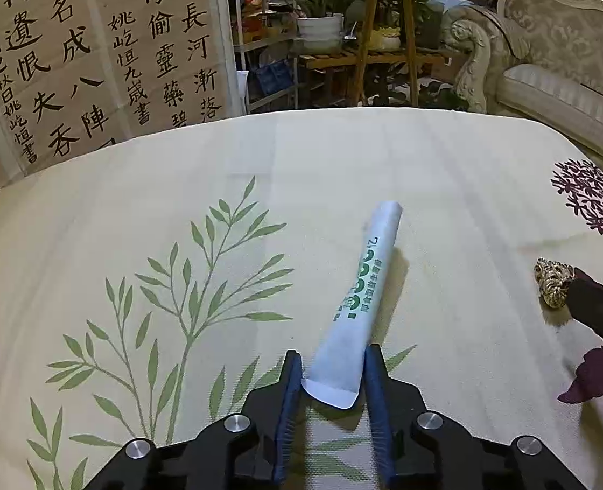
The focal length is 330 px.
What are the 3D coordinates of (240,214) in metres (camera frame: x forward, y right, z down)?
(0.191, -0.035, -0.018)

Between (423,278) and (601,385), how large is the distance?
107 millimetres

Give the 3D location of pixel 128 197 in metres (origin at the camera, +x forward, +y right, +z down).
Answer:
(0.219, -0.127, -0.037)

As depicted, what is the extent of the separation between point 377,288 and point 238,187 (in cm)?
12.2

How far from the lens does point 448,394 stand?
0.352 feet

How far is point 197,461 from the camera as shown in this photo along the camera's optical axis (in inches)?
2.36

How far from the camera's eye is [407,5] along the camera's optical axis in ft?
2.710

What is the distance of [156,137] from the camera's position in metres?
0.289

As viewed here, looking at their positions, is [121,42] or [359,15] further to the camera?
[359,15]

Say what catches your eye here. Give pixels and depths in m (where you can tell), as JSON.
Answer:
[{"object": "calligraphy screen", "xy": [59, 51]}, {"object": "foil ball", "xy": [553, 283], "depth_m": 0.122}, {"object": "white toothpaste tube", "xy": [366, 294], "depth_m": 0.127}, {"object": "flowered tablecloth", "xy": [436, 175], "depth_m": 0.207}]

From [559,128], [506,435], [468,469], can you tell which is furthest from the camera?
[559,128]

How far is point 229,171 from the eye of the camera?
226 mm

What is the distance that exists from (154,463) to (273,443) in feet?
0.101

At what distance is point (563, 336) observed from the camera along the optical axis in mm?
116

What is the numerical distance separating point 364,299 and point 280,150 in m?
0.152

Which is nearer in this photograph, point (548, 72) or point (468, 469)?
point (468, 469)

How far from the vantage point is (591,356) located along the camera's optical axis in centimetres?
10.5

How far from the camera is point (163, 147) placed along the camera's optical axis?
0.270 meters
